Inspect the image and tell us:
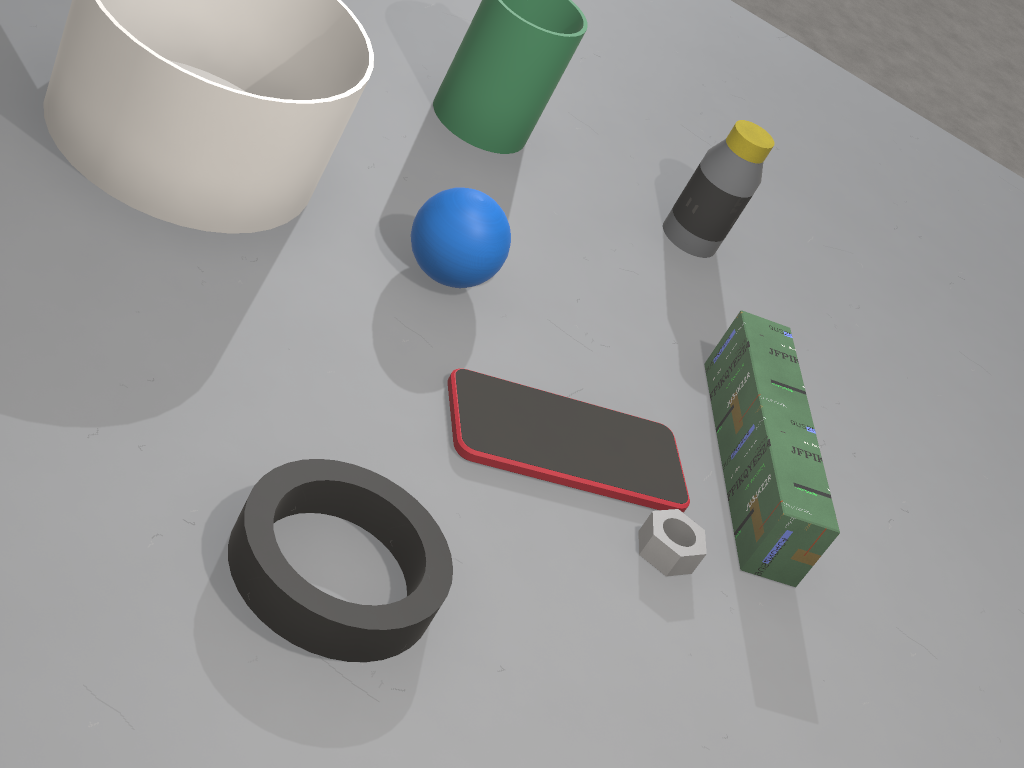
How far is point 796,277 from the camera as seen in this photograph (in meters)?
1.205

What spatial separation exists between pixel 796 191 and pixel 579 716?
62.3 centimetres

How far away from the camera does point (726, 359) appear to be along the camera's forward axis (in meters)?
1.037

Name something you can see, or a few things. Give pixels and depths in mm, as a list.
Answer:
- phone (565, 441): 934 mm

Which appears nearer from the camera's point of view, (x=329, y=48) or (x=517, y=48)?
(x=329, y=48)

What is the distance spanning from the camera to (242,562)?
75.9 centimetres

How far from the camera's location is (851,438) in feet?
3.543

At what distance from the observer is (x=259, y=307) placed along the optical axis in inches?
36.14

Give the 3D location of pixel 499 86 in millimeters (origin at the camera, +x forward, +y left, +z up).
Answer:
(1115, 8, 198)

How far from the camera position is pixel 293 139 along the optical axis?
922mm

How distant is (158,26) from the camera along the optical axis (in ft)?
3.382

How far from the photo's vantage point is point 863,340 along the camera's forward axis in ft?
3.871

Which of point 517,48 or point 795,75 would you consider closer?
point 517,48

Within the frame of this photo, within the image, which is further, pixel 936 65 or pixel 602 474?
pixel 936 65

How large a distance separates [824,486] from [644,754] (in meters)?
0.215

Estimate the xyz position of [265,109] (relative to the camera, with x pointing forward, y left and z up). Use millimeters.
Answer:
(896, 132, 147)

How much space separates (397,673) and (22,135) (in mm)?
389

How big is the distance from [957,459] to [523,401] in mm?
340
